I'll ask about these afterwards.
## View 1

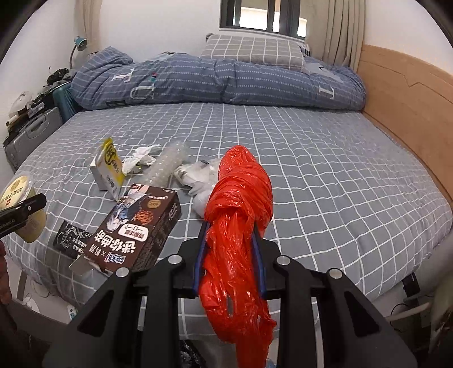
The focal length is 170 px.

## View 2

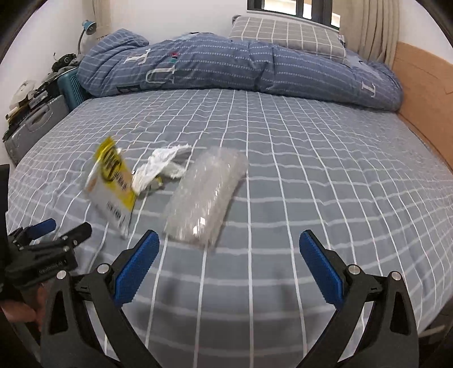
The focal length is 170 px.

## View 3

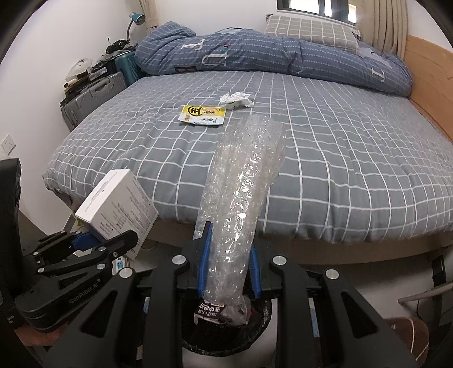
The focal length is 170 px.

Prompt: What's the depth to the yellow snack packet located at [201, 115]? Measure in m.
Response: 0.412

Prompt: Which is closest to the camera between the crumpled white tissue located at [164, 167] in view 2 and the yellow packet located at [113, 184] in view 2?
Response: yellow packet

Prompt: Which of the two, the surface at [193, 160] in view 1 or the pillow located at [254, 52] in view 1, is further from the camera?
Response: pillow located at [254, 52] in view 1

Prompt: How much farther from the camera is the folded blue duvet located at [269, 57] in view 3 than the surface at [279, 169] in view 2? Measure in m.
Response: 0.425

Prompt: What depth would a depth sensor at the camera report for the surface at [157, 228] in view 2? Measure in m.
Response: 0.201

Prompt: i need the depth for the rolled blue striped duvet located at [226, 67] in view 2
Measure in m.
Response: 0.557

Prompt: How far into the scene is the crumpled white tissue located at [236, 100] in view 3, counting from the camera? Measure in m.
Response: 0.413

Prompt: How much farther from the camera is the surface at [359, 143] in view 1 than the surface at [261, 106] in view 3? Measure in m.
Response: 0.115

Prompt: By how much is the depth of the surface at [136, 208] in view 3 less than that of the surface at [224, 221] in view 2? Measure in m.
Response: 0.046

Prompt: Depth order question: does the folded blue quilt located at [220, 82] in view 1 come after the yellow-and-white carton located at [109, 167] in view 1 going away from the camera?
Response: Yes.

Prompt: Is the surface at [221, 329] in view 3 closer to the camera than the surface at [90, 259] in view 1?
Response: No.

